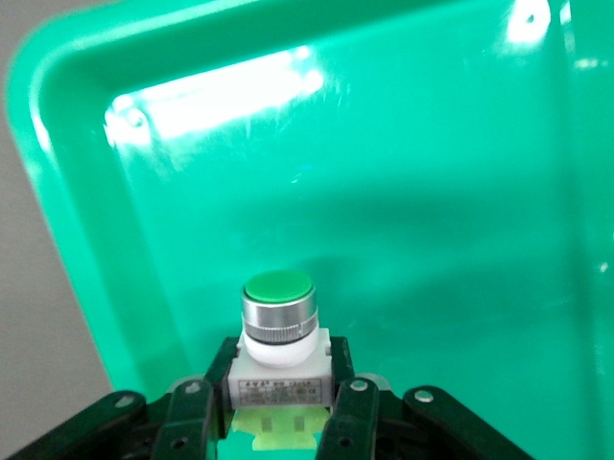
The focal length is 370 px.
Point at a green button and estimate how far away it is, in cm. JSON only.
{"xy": [280, 287], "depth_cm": 13.3}
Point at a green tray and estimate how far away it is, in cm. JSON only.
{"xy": [410, 152], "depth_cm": 17.7}
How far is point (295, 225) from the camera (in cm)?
18.5
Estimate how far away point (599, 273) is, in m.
0.181
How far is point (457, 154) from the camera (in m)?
0.176
